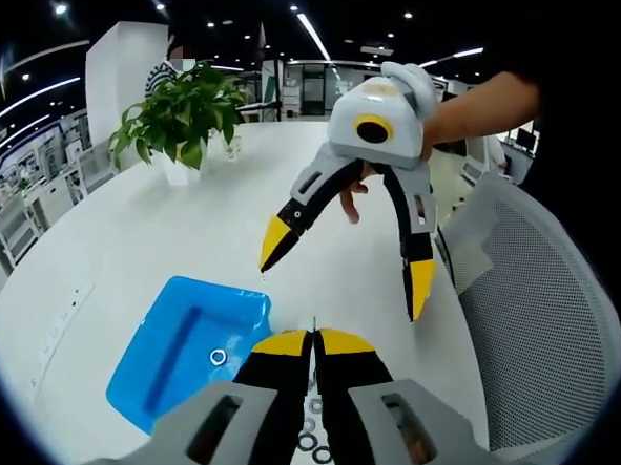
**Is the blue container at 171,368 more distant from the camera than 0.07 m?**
Yes.

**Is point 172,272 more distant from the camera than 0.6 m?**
No.

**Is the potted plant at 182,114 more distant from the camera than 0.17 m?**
Yes.

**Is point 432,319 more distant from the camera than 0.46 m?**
No.

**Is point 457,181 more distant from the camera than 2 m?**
Yes.

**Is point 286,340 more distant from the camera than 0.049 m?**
Yes.

